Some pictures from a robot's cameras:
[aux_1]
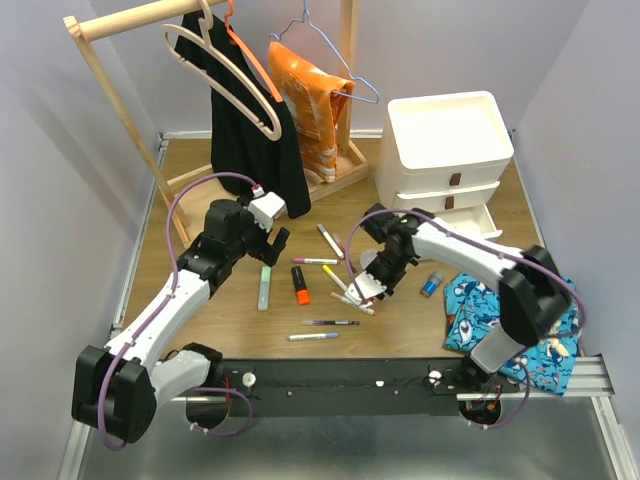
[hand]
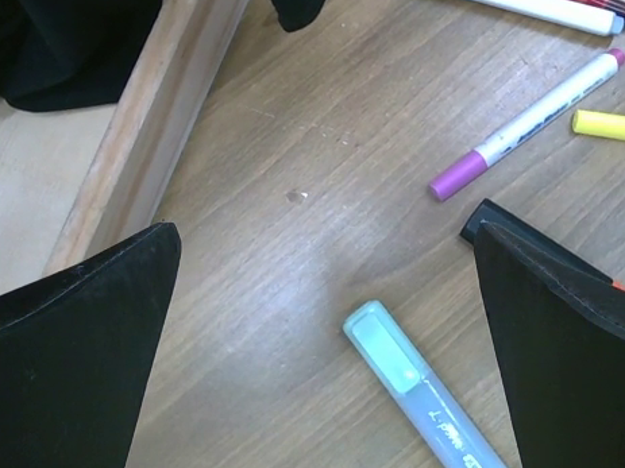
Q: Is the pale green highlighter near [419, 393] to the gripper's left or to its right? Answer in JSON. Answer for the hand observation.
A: {"result": "right"}
